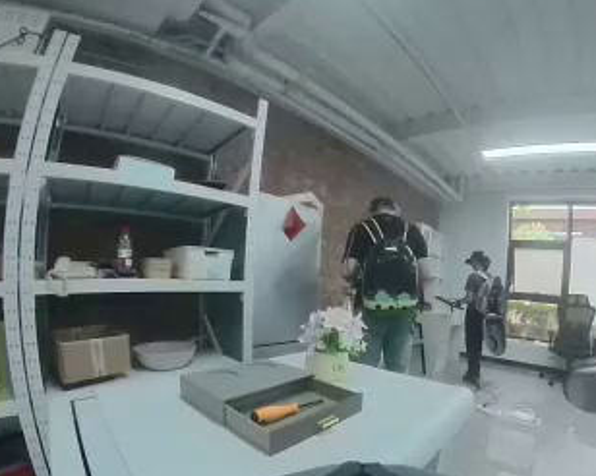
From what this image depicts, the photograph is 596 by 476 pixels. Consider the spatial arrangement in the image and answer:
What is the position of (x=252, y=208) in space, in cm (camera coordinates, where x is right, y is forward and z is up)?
(-22.7, 152.0, 15.2)

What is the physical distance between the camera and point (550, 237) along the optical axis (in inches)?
142.43

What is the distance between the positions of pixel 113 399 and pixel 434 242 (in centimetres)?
402.5

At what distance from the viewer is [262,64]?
206.5cm

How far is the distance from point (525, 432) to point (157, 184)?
121.11 inches

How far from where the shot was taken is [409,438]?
1.261ft

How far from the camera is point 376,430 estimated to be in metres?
0.41

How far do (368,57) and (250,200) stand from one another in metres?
1.77

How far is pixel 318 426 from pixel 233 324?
47.39 inches

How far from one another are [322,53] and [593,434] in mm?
4071

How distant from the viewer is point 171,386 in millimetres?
618

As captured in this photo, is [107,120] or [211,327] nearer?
[107,120]

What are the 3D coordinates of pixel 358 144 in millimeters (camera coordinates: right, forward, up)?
(596, 3025, 977)

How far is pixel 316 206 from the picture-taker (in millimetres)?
1890

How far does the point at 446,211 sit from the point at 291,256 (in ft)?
13.21

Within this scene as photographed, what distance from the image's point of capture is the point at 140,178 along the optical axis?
119.2 cm

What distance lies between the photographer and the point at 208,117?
152.6 cm

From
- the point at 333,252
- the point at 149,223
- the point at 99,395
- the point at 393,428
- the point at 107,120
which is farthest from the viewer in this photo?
the point at 333,252

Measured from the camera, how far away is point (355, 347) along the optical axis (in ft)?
2.20

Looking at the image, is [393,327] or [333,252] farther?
[333,252]

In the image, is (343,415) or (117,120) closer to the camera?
(343,415)

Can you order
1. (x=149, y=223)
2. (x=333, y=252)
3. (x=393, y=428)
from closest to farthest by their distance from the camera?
(x=393, y=428) → (x=149, y=223) → (x=333, y=252)

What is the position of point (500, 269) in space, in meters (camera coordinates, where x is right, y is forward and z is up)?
(3.194, 3.993, -0.355)
